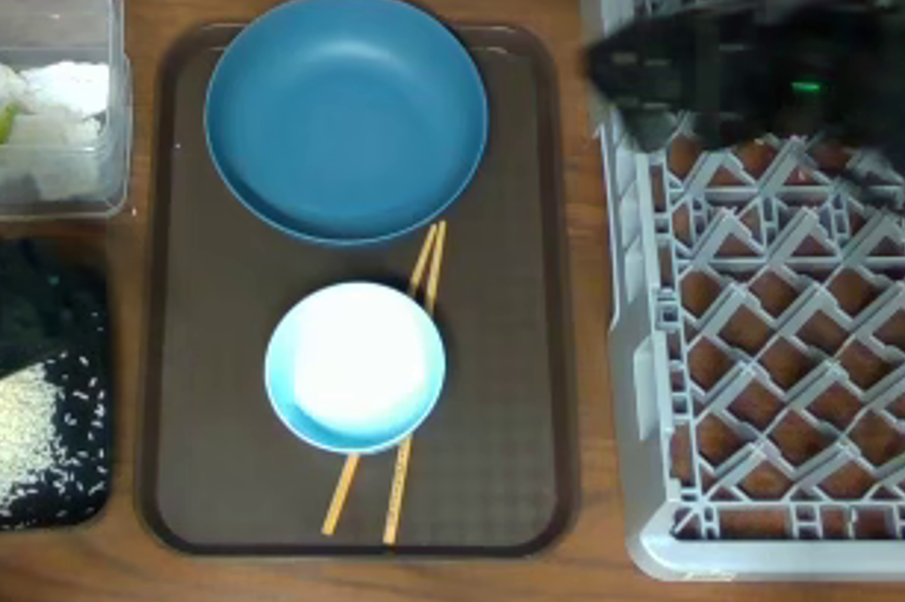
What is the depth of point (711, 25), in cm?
61.1
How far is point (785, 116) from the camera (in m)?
0.61
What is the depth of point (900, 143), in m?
0.50
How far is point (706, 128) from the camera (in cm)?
62.6
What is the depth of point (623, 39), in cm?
63.6
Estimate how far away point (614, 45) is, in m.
0.65
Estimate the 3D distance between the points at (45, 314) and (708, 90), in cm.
34.9
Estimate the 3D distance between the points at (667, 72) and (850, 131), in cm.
9.0
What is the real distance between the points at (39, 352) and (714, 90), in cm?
35.2
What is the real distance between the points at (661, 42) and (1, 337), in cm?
35.6
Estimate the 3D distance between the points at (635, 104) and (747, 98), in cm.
5.1
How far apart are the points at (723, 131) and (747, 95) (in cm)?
1.9
